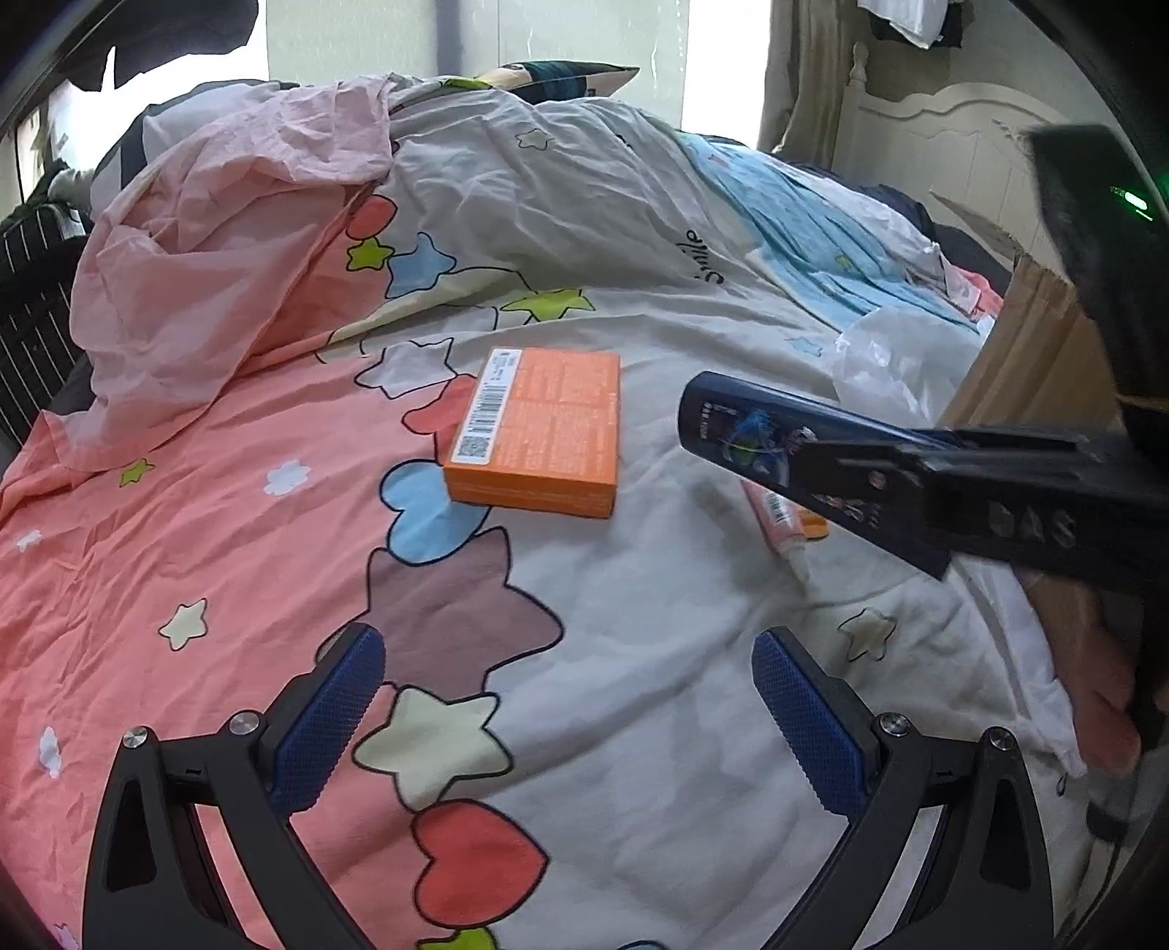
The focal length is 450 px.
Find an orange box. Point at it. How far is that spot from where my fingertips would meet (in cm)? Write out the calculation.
Where the fingertips would meet: at (567, 618), depth ~ 13.1 cm
Orange box: at (533, 443), depth ~ 19.9 cm
Ahead = object depth - fingertip depth = 19.9 - 13.1 = 6.8 cm
Right of the fingertips ~ -1.5 cm
Down from the fingertips ~ -6.0 cm
Total distance = sqrt(ahead**2 + right**2 + down**2) = sqrt(6.8**2 + (-1.5)**2 + (-6.0)**2) = 9.2 cm
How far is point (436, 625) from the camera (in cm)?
16.7
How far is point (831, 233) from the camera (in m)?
0.46
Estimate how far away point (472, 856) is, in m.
0.11
